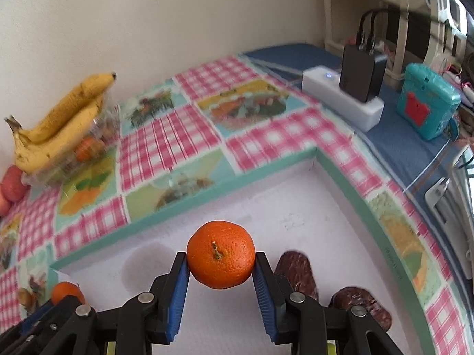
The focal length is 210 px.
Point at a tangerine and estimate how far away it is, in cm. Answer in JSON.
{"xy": [220, 249], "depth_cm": 10.4}
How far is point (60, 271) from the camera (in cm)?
17.2
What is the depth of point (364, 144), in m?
0.180
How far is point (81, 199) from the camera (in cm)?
23.1
